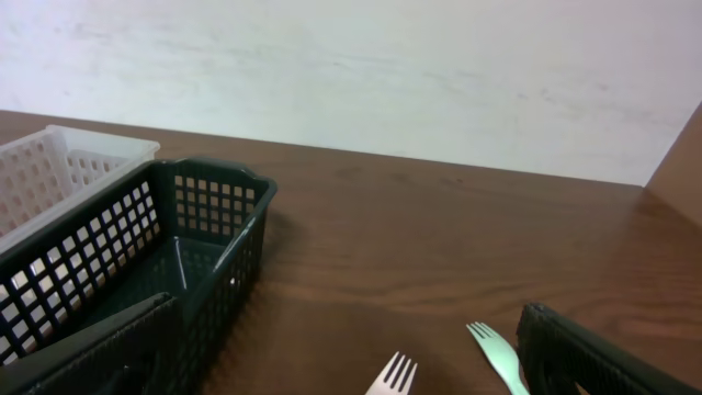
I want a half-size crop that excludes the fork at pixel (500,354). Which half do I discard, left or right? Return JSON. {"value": "right"}
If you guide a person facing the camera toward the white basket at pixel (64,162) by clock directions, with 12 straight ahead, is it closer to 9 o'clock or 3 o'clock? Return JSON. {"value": "3 o'clock"}
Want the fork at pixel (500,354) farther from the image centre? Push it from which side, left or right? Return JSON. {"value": "left"}
